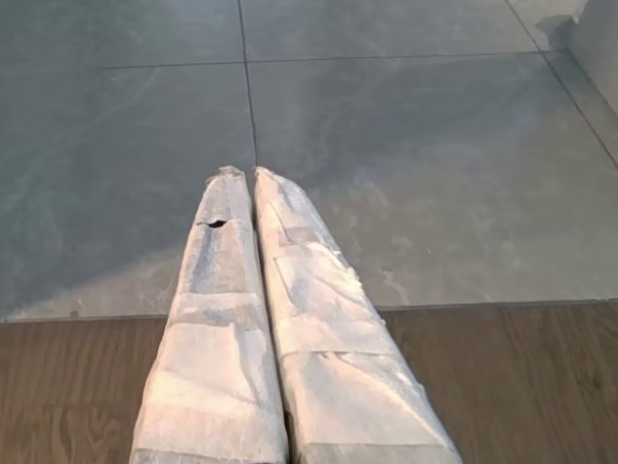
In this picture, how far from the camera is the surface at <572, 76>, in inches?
54.0
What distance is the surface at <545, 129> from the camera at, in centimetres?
125.3
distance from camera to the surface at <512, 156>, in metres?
1.190
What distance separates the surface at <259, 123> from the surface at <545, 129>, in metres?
0.522
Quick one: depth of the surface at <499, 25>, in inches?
58.5
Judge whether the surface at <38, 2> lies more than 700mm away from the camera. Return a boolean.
True
